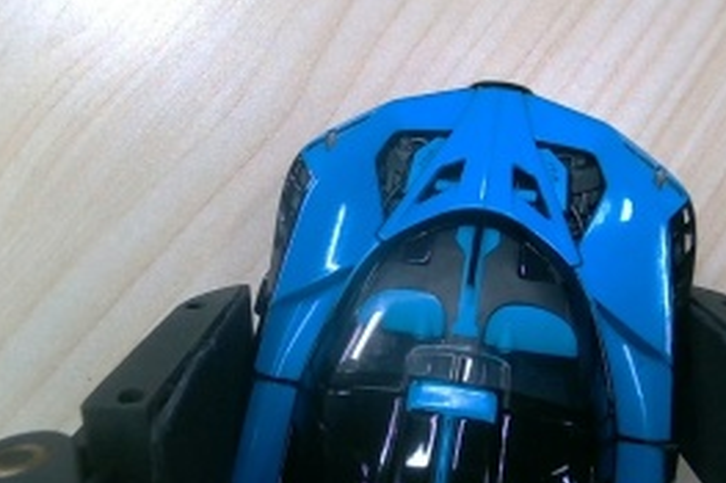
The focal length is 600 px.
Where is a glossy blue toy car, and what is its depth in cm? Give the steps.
Pixel: (456, 459)
Endpoints: (260, 338), (672, 376)
Size in the image = √((672 - 260)² + (376 - 338)²) = 414 px
Actual size ≈ 5.5 cm
Distance from the camera = focal length · actual size / size in the image = 600 · 5.5 / 414 = 8.0 cm
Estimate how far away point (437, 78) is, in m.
0.134
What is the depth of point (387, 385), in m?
0.076
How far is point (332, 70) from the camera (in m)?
0.137
